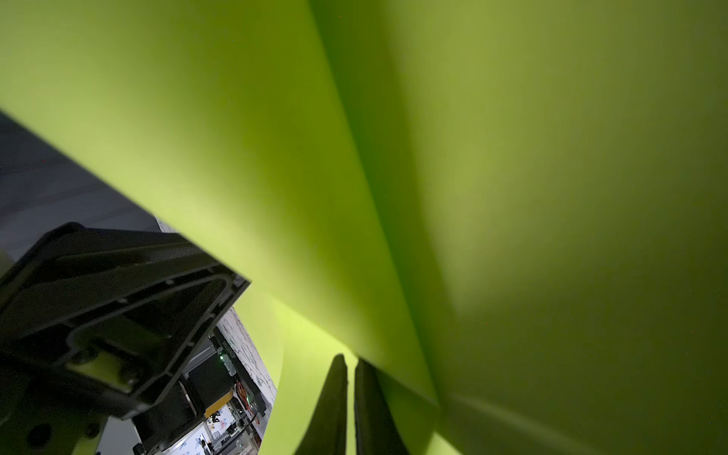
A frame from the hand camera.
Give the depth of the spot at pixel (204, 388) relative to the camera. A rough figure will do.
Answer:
16 inches
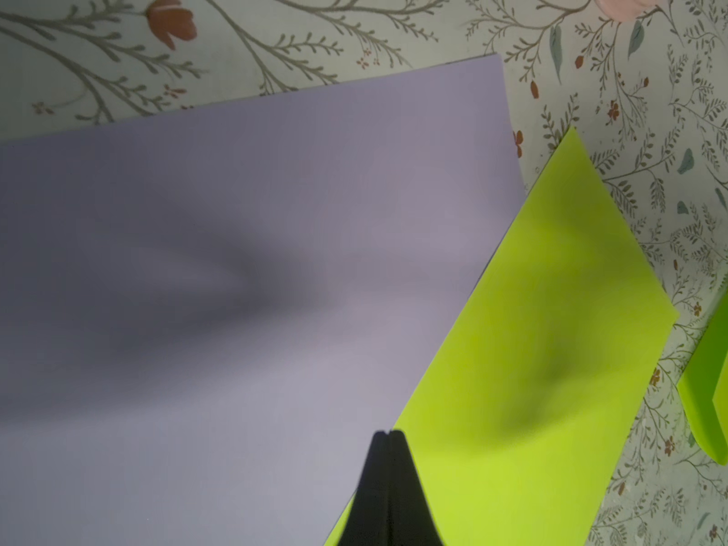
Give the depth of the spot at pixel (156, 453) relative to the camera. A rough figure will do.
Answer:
5 inches
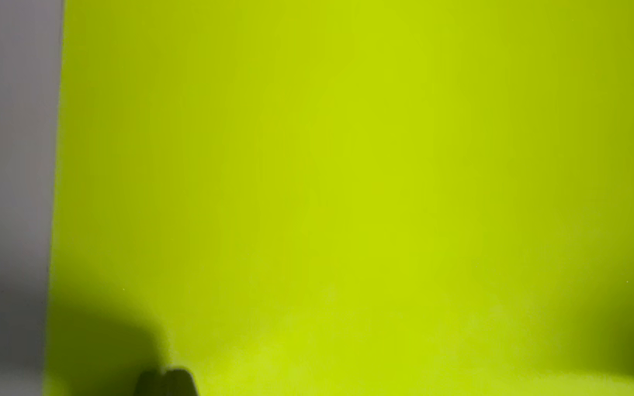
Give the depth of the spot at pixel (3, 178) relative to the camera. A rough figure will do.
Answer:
3 inches
